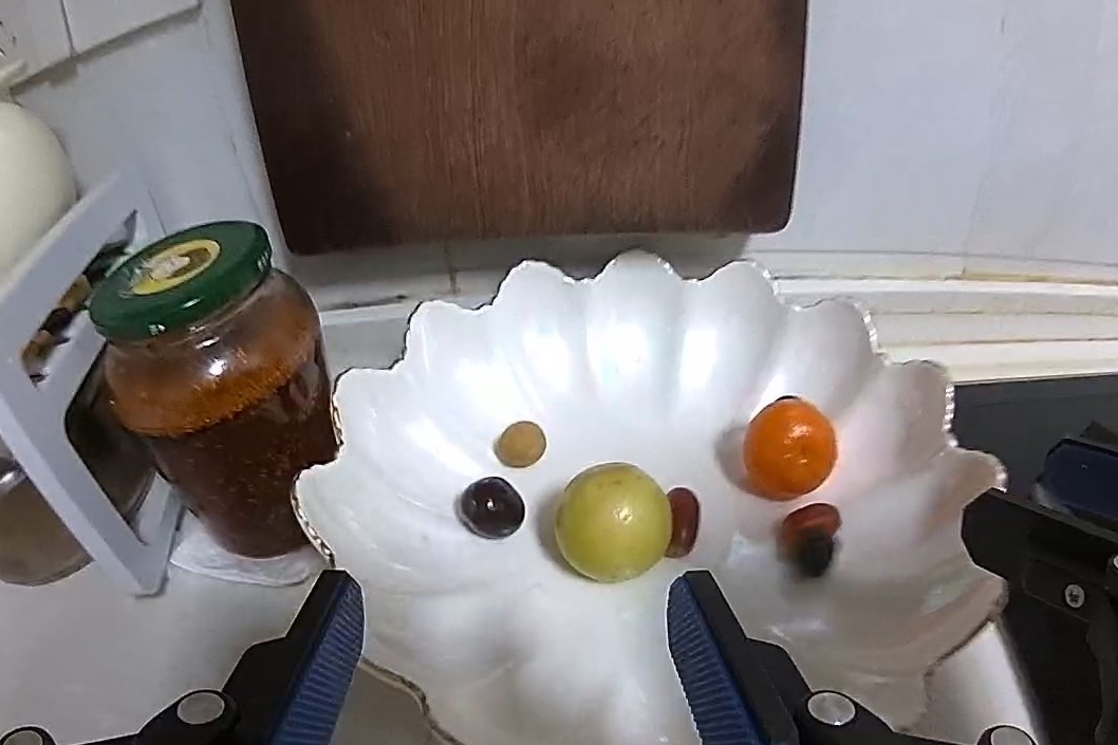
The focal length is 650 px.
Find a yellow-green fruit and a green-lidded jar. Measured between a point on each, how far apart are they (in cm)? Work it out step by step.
Yellow-green fruit: at (613, 521), depth ≈ 24.8 cm
Green-lidded jar: at (217, 387), depth ≈ 23.4 cm
Difference across the image ≈ 16.2 cm
Depth difference = 24.8 - 23.4 = 1.4 cm
Straight-line distance = √(difference across the image² + depth difference²) = √(16.2² + 1.4²) = 16.3 cm
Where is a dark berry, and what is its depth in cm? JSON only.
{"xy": [814, 553], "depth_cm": 25.1}
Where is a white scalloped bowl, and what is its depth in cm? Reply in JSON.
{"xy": [629, 334], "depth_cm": 35.6}
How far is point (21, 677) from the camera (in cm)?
25.2
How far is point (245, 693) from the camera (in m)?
0.081
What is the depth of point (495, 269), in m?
0.372
